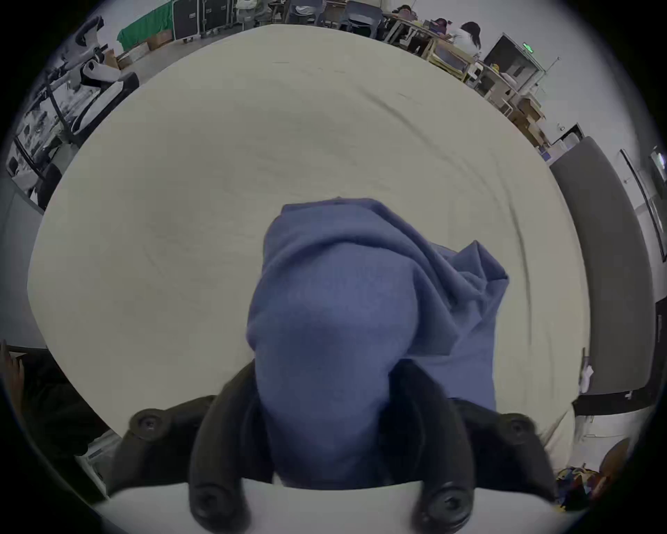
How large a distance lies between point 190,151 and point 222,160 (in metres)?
0.05

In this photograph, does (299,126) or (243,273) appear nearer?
(243,273)

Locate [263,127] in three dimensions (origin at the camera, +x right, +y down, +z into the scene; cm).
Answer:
(-8.4, -16.8, 18.9)

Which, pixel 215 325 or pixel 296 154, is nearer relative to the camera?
pixel 215 325

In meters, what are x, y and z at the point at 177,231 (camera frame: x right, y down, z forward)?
(-0.143, -0.033, 0.142)

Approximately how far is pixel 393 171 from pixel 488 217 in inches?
6.59

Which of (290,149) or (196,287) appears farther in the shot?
(290,149)

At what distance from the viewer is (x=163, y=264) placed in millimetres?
134

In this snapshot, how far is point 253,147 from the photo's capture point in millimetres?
179

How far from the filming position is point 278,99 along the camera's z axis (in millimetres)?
209

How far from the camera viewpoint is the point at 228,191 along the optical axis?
0.16m

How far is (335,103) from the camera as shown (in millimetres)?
226

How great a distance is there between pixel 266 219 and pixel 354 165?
11.1 centimetres

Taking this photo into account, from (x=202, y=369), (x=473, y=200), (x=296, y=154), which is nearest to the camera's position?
(x=202, y=369)

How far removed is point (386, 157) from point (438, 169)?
83 millimetres

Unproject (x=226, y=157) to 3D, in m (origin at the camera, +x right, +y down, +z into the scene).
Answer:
(-0.114, -0.118, 0.170)

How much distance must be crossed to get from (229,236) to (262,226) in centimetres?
3.0

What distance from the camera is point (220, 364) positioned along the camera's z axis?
0.13 metres

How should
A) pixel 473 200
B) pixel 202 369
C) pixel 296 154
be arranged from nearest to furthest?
1. pixel 202 369
2. pixel 296 154
3. pixel 473 200

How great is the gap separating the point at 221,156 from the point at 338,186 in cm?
13.3

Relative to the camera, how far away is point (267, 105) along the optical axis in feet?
0.66

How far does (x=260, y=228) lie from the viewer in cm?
15.9

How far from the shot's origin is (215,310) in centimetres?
13.7
